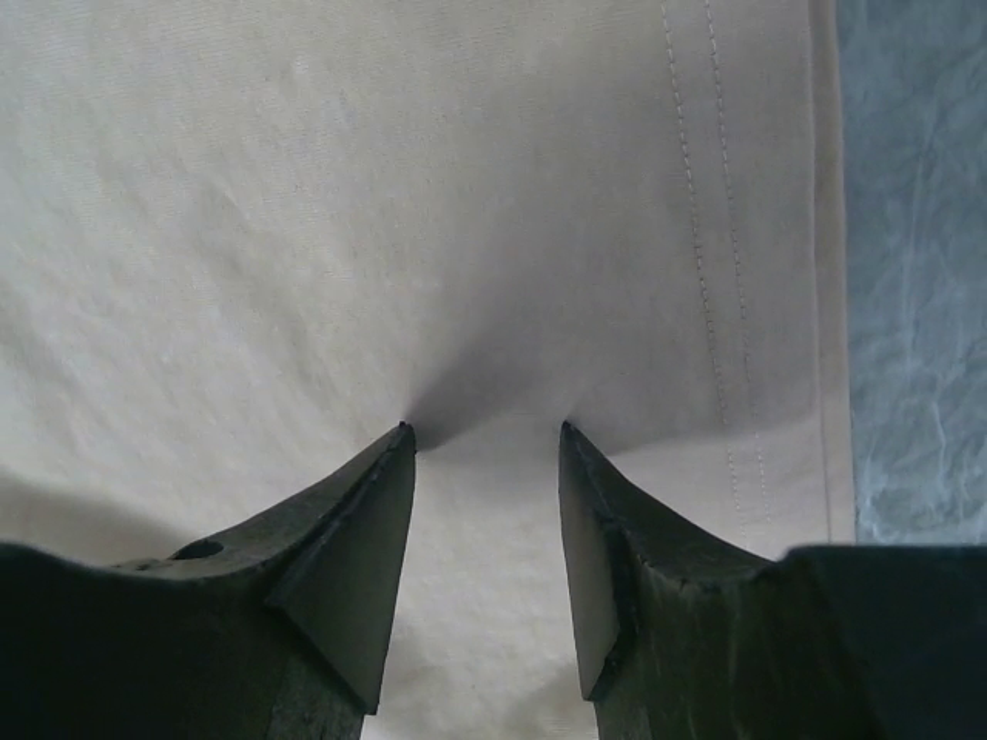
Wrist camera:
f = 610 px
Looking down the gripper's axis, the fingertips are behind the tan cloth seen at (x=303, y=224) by 0.022 meters.
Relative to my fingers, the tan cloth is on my left.
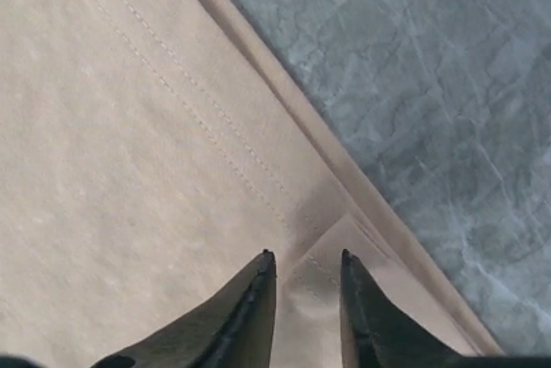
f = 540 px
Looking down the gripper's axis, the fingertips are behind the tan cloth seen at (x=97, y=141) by 0.031 meters.
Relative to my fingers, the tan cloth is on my left.
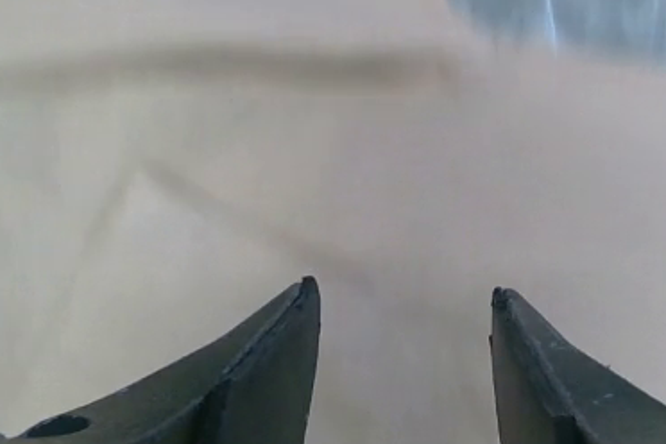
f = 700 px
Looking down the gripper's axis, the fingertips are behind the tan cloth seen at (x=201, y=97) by 0.124 meters.
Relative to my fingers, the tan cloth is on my left.
